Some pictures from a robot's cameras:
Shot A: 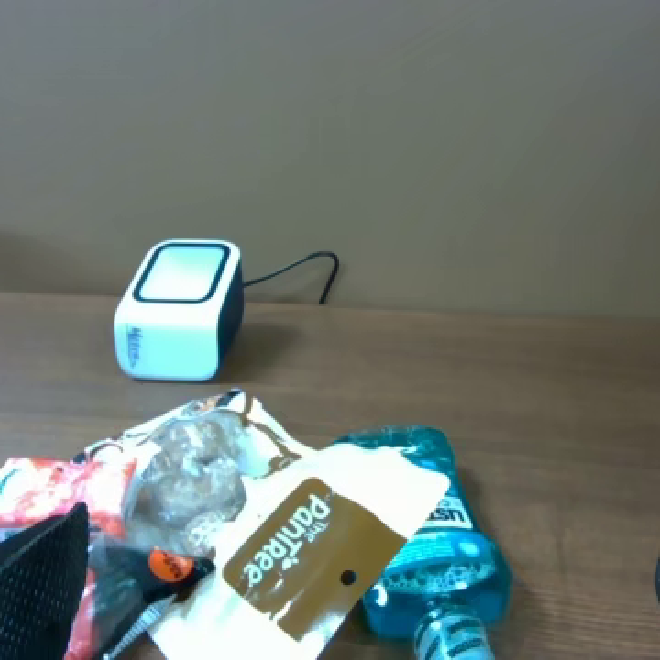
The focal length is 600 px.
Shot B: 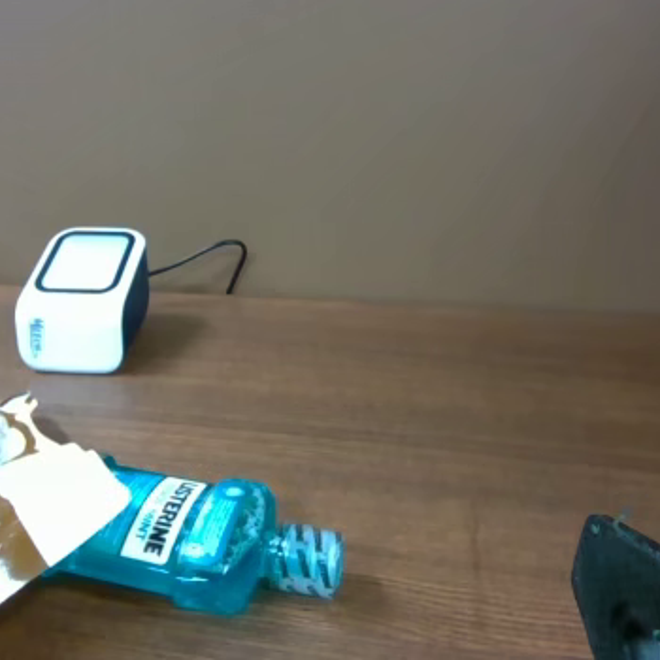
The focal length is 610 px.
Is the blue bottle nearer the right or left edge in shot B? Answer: left
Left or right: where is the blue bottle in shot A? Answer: right
